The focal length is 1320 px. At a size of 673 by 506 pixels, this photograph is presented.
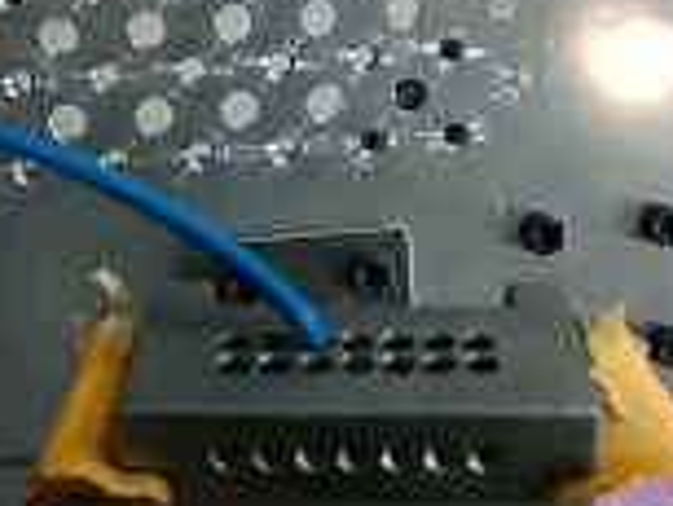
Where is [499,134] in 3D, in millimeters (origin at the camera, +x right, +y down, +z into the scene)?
(38, -28, 312)

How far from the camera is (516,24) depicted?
307mm

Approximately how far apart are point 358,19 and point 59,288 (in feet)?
0.308

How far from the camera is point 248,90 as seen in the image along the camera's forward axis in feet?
1.000

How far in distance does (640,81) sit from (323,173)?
78mm

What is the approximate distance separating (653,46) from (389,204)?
0.238 ft

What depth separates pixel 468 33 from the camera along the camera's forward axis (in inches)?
12.06

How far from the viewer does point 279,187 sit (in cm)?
31.0

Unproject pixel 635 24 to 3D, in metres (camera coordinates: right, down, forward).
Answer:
(0.070, -0.054, 0.309)

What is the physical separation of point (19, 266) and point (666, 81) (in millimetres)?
158

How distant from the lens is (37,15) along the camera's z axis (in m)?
0.298

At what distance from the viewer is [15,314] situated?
1.020 ft

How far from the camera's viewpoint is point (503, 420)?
10.1cm

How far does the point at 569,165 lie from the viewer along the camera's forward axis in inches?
12.38

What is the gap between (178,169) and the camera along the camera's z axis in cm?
30.7

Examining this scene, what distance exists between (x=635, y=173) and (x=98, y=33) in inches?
5.14

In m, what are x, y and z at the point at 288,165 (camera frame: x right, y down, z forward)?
(-0.011, -0.021, 0.309)
